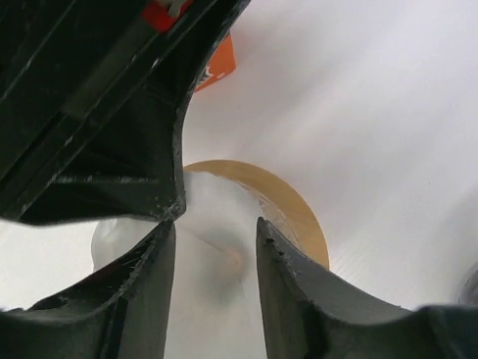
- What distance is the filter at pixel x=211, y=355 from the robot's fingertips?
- I estimate 62 mm.
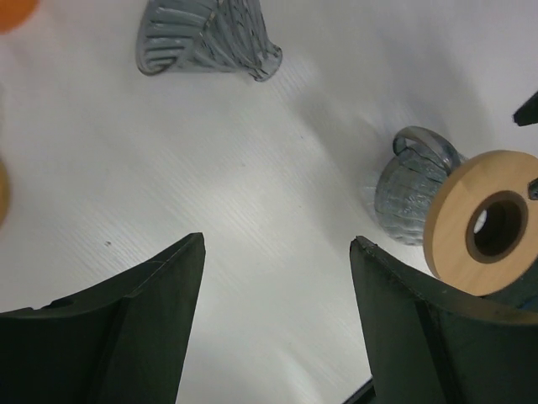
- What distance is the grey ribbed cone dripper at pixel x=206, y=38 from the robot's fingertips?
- I estimate 187 mm.
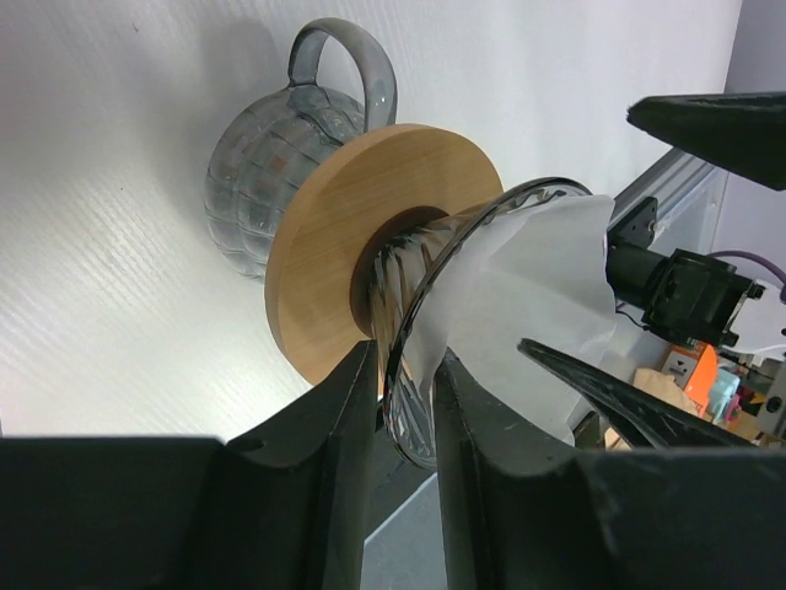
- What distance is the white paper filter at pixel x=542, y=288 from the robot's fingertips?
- I estimate 53 mm.
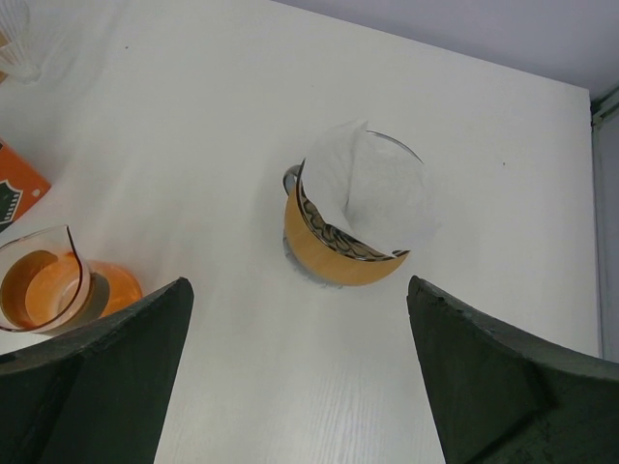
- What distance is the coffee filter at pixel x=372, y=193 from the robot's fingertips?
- I estimate 190 mm.
